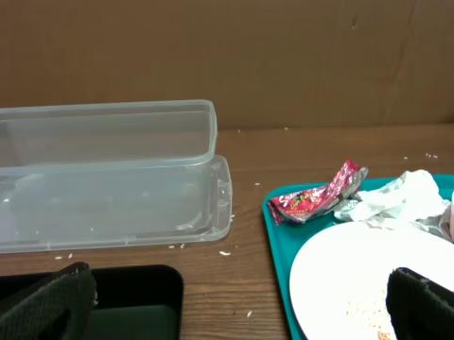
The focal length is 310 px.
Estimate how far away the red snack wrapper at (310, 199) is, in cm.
39.5
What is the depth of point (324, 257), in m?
0.30
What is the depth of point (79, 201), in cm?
37.9
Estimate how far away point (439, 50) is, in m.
0.56
